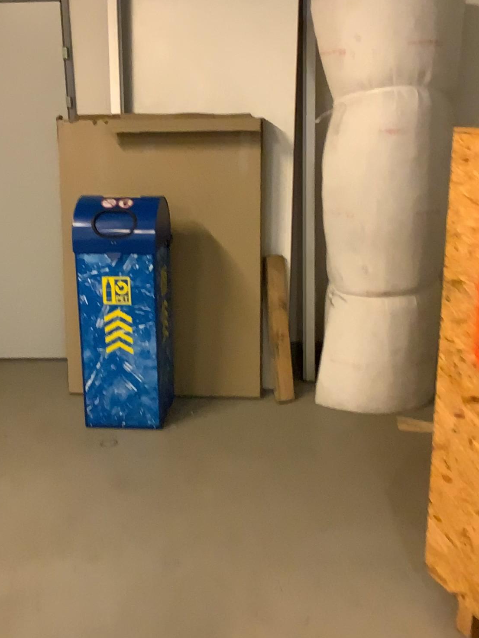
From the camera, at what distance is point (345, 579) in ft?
7.46

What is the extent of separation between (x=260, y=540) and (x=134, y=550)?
1.44 feet

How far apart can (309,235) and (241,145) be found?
1.90 ft

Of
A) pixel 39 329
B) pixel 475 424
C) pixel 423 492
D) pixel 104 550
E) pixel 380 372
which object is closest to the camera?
pixel 475 424

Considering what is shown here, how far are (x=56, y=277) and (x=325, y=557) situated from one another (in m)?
2.33

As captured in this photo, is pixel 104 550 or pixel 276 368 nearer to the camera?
pixel 104 550

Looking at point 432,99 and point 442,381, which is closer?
point 442,381

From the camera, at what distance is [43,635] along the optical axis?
2045 millimetres

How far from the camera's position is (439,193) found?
3242mm

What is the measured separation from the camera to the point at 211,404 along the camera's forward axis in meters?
3.54

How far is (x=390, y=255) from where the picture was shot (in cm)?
320

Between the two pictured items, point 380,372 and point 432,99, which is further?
point 380,372

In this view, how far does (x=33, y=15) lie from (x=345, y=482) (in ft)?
9.19

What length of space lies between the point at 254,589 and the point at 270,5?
8.63ft

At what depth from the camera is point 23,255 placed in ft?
12.9

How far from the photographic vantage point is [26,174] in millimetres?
3793

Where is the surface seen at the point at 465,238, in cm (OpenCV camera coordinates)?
(59, -21, 181)

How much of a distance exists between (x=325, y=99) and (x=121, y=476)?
1.96 meters

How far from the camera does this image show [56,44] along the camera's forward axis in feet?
11.7

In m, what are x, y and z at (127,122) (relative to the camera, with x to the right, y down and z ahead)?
(-0.55, -0.96, 3.33)

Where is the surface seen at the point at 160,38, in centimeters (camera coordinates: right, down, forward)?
(-41, -145, 348)

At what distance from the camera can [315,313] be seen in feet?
11.5

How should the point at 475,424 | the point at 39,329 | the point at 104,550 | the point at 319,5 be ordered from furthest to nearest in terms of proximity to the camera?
1. the point at 39,329
2. the point at 319,5
3. the point at 104,550
4. the point at 475,424
